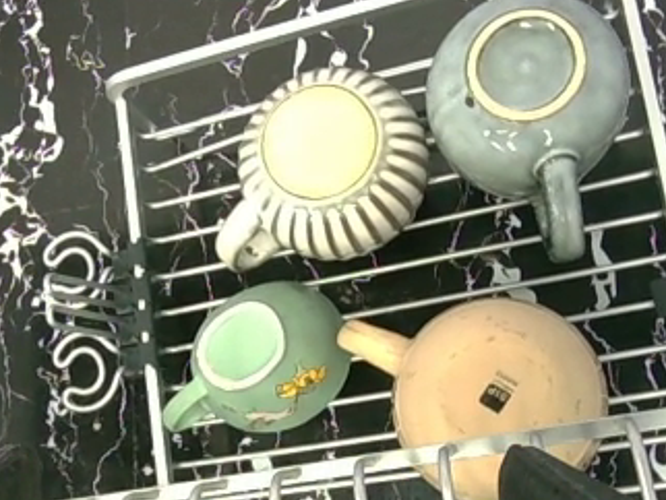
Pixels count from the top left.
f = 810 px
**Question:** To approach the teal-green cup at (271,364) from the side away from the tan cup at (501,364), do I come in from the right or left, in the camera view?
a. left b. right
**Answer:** a

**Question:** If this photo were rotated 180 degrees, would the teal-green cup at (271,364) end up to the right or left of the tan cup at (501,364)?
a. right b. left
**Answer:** a

